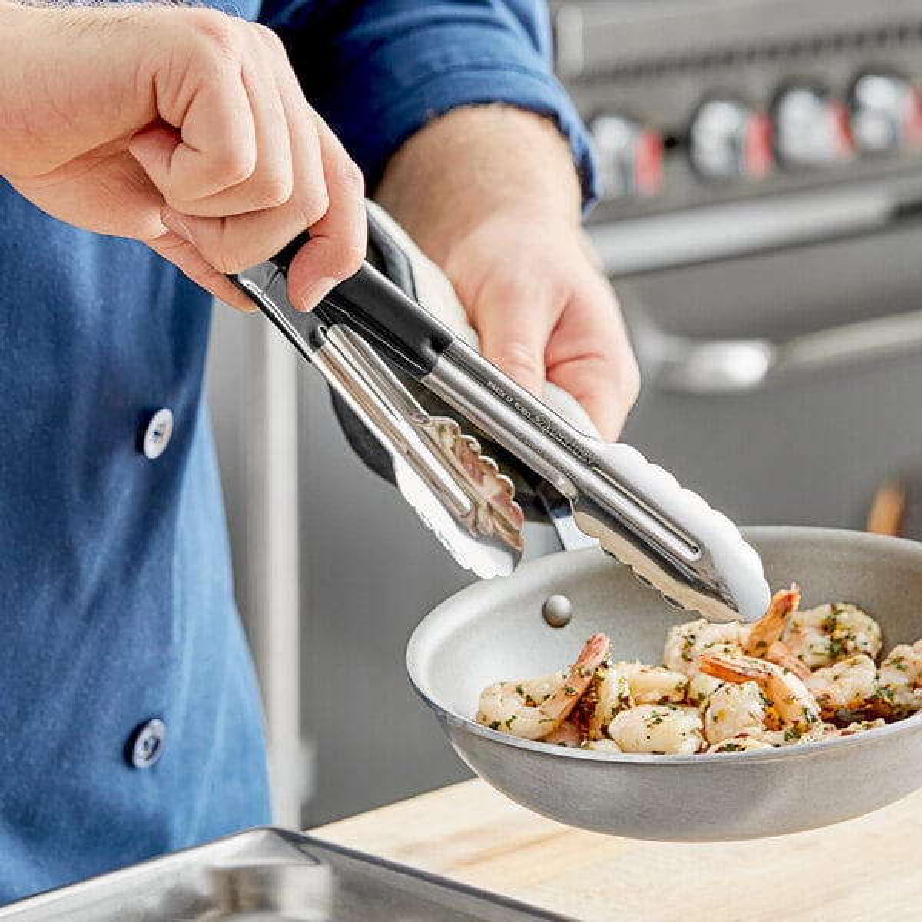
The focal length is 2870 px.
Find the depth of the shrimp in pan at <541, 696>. 102.4 cm
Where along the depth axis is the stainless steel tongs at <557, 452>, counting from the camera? 95.9 cm
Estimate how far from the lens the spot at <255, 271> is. 95.6 cm
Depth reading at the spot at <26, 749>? 114.6 cm
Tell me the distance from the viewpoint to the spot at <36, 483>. 113.6 cm
